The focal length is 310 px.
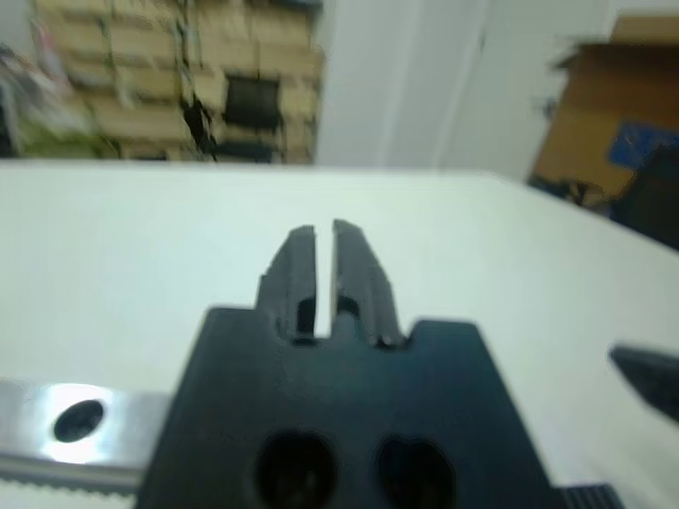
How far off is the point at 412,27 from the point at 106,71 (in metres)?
2.46

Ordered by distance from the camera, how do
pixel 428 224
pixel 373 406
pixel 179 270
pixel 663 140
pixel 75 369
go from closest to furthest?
pixel 373 406, pixel 75 369, pixel 179 270, pixel 428 224, pixel 663 140

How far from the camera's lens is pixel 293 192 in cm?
54.3

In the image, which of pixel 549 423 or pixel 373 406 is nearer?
pixel 373 406

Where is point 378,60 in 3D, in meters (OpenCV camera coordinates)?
(0.449, -1.623, 2.587)

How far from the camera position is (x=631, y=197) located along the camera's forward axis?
0.98m

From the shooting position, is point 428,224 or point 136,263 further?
point 428,224

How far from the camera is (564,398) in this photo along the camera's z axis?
0.22m

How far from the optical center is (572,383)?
23.5cm

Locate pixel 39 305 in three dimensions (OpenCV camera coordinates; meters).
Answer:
(-0.227, 0.039, 0.246)

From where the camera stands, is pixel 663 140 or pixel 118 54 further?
pixel 118 54

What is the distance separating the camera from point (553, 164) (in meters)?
1.85

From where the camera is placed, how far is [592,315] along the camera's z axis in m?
0.32

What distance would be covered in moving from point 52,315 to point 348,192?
456mm

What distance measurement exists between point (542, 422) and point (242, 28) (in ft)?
10.34

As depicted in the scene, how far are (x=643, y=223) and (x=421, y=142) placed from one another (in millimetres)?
2251

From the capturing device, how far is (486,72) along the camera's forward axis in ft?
8.16

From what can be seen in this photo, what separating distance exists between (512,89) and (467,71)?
630mm

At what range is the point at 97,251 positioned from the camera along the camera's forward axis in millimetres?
319

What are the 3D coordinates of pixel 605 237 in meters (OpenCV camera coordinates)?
(0.490, -0.034, 0.537)

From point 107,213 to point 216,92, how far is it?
2674 mm

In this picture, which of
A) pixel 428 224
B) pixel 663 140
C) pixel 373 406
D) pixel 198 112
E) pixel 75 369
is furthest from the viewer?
pixel 198 112

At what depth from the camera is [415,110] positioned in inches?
110.95
